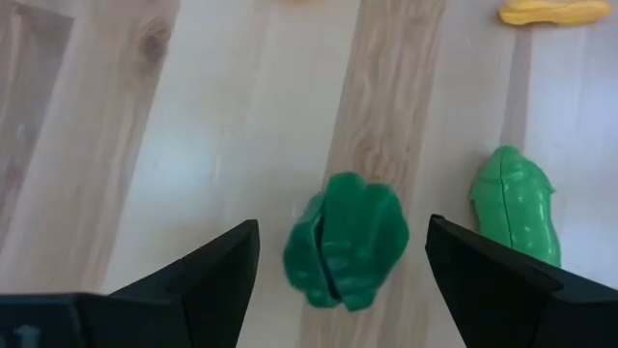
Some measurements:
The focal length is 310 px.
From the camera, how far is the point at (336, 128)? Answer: Roughly 6.2in.
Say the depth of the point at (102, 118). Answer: Roughly 5.7in.
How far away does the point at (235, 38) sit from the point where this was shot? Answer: Roughly 6.1in.
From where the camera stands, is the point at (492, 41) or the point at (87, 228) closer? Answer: The point at (87, 228).
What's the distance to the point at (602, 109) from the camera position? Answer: Roughly 7.0in.
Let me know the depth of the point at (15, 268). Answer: Roughly 5.3in.
